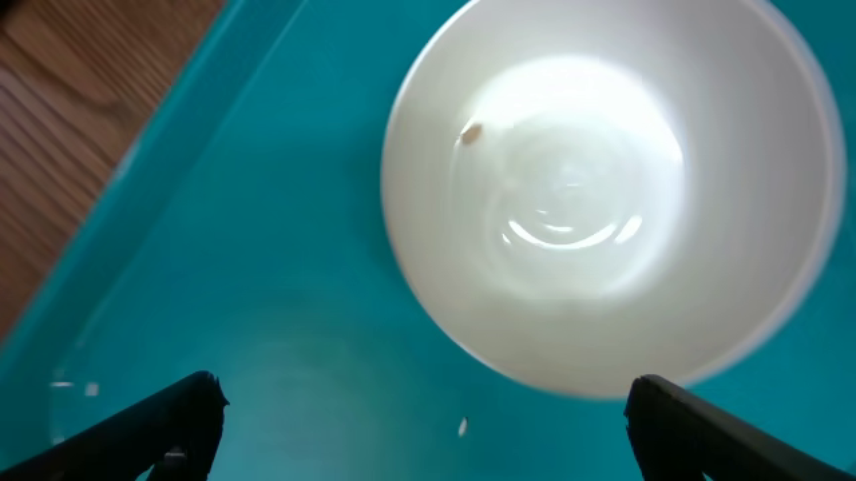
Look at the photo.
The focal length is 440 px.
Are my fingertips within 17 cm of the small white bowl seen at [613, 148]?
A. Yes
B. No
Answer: A
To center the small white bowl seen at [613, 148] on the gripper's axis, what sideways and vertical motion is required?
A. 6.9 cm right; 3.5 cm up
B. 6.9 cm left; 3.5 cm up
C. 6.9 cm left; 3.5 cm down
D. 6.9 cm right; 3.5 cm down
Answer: A
